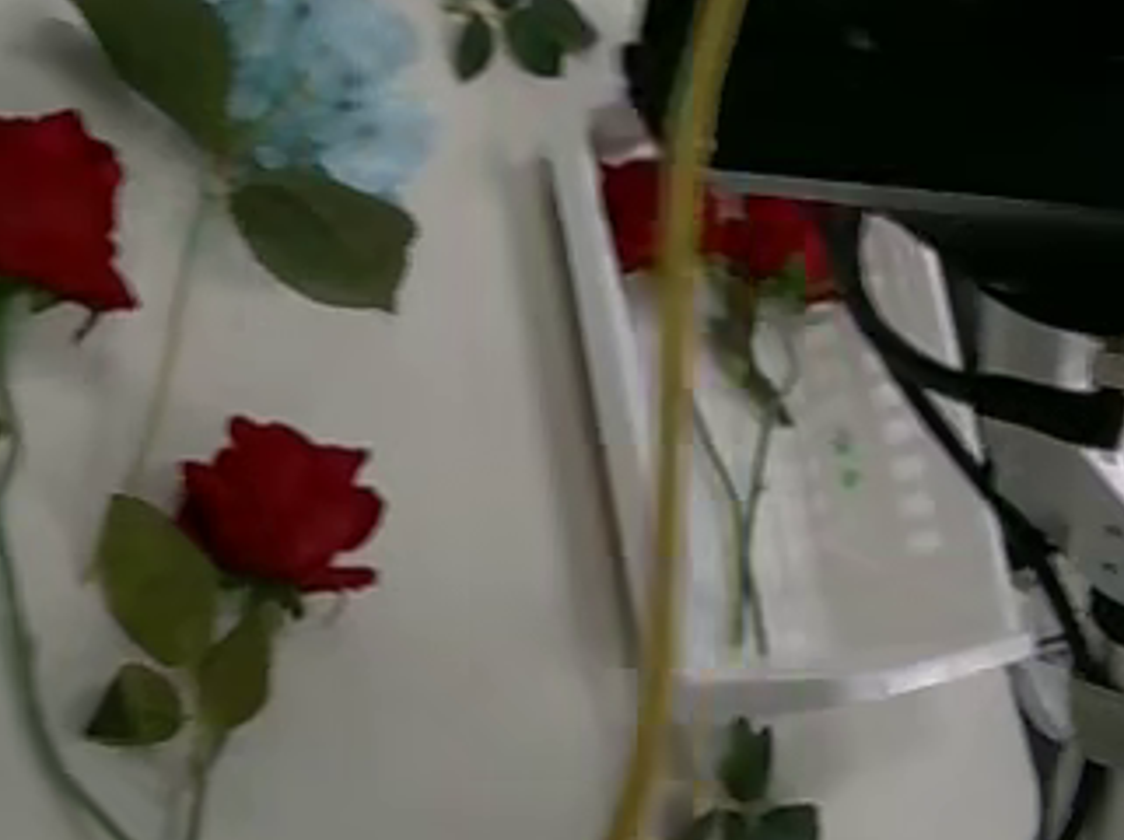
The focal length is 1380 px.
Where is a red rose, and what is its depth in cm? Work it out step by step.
Location: (47, 208)
Opposite edges: (15, 282), (21, 121)
Size in pixels = sqrt((21 - 15)^2 + (282 - 121)^2) = 161 px
Real size ≈ 5.8 cm
Depth = focal length * real size / size in pixels = 1380 * 5.8 / 161 = 49.7 cm
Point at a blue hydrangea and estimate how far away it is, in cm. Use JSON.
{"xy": [316, 68], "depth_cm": 60.5}
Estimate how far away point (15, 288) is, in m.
0.52
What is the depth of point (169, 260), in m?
0.61
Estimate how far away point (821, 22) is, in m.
0.20
